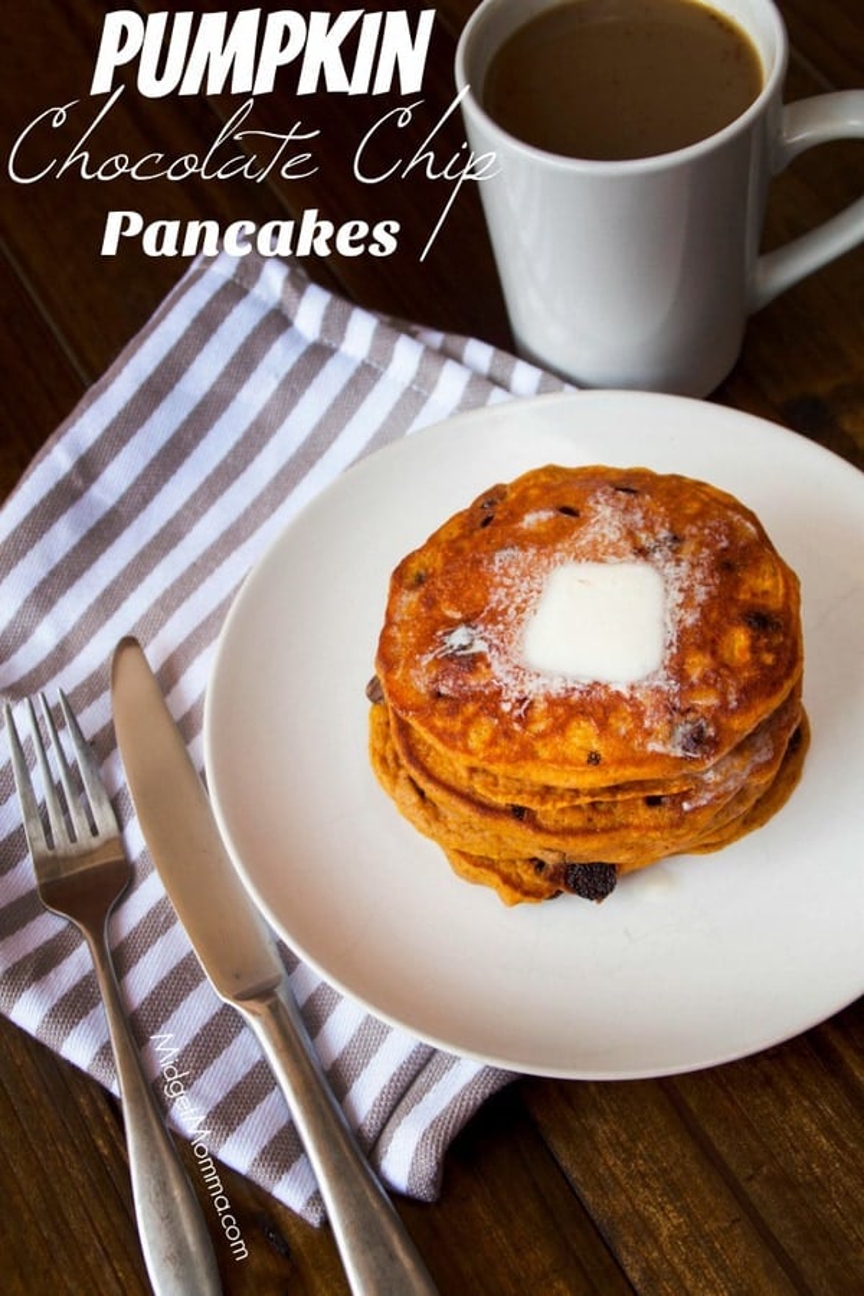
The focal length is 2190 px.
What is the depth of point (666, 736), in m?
0.53
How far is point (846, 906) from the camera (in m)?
0.56
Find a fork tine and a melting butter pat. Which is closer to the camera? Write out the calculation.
Fork tine: pixel (48, 785), depth: about 62.8 cm
Melting butter pat: pixel (598, 622), depth: about 54.8 cm
Depths: 54.8 < 62.8
Closer to the camera: melting butter pat
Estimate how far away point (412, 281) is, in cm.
73.8
